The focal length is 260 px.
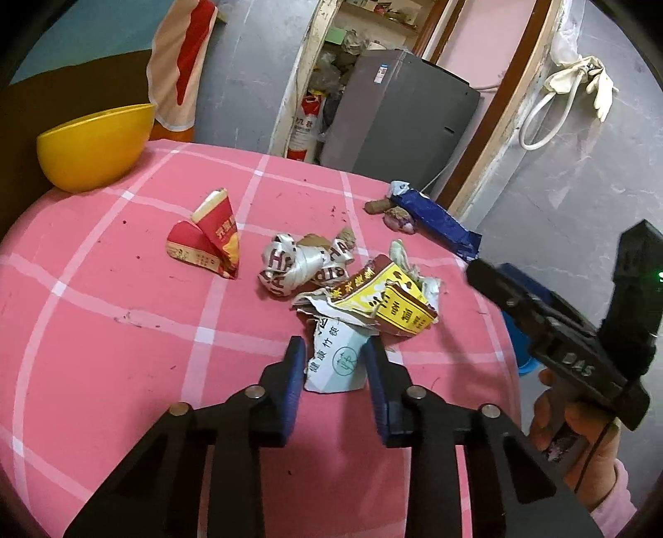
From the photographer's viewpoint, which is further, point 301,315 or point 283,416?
point 301,315

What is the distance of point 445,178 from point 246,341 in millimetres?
1236

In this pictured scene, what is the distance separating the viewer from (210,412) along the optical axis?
0.227 ft

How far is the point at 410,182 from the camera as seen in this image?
1.18 metres

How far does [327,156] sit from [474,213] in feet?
2.85

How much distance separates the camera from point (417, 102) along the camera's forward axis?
0.86m

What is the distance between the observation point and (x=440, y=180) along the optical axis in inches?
44.08

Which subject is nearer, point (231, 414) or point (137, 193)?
point (231, 414)

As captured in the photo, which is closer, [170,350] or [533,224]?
[170,350]

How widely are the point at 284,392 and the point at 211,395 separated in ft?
0.13

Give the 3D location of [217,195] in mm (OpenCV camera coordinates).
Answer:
(-64, -47, 125)

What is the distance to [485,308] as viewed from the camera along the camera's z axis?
19.8 cm

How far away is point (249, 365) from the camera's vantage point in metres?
0.11

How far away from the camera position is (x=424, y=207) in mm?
262

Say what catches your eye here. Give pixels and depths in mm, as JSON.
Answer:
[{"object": "white torn wrapper", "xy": [336, 360], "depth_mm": 115}]

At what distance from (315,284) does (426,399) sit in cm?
9.8

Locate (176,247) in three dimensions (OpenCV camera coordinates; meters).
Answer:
(-0.098, -0.020, 0.137)

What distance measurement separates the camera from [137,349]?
9.1 centimetres
